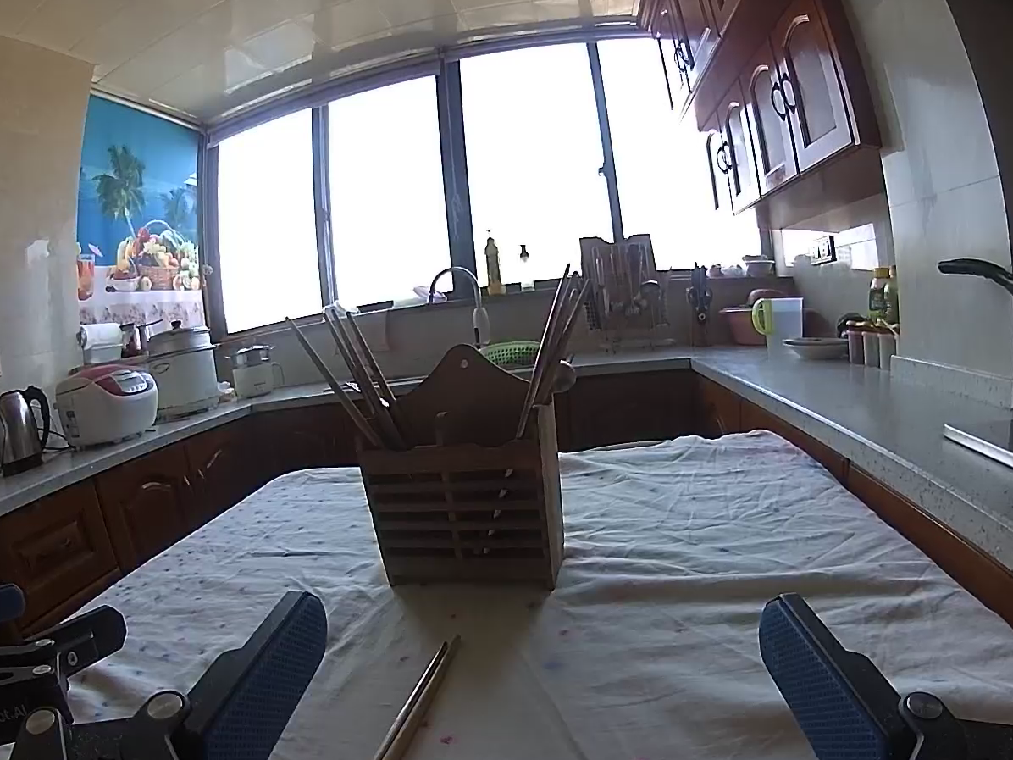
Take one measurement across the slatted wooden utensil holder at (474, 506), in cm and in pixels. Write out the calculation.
Physical span ~ 19.0 cm
Edges: (460, 346), (460, 581)
Apparent span = 581 - 346 = 235 px
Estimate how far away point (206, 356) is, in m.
1.544
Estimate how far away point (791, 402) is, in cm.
69.5
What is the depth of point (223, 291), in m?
2.219
